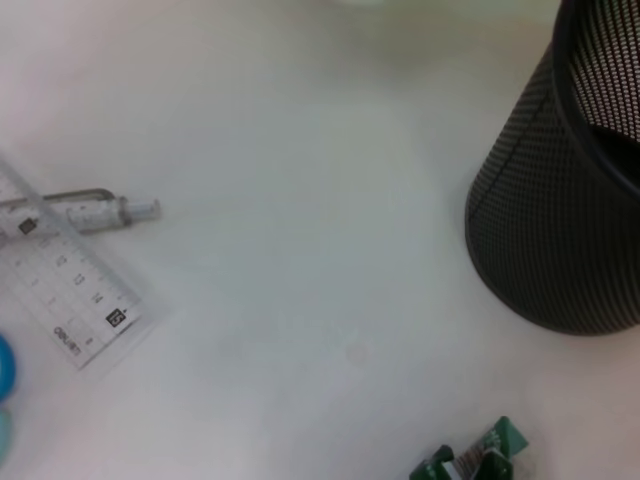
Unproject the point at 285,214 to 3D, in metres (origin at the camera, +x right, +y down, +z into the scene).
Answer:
(-0.016, -0.010, 0.227)

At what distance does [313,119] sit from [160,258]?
0.080 metres

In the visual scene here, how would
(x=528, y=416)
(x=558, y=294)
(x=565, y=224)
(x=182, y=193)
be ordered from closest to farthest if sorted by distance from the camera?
(x=565, y=224) → (x=558, y=294) → (x=528, y=416) → (x=182, y=193)

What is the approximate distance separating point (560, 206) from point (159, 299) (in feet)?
0.458

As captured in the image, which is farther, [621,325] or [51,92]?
[51,92]

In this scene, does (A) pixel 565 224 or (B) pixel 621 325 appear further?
(B) pixel 621 325

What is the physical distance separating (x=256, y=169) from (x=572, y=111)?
13.3cm

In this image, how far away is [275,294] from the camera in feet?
0.713

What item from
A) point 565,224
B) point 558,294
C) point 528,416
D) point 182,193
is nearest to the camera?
point 565,224

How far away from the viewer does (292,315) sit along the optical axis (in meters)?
0.215

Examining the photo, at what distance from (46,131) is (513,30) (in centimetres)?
19.1

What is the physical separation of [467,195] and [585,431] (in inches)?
3.54

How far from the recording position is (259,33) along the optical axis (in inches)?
9.91

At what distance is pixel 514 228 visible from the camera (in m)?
0.175

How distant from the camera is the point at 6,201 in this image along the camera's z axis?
22.2cm

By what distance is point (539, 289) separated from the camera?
0.186 metres

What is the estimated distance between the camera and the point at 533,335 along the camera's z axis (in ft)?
0.692

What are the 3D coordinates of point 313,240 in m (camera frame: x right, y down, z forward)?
(-0.005, 0.000, 0.223)

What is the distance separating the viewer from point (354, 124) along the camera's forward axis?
23.8 centimetres

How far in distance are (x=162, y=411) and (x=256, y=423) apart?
0.106 ft

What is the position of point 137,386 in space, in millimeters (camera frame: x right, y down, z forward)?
(-65, 50, 209)

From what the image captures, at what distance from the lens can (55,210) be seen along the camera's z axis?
221 millimetres
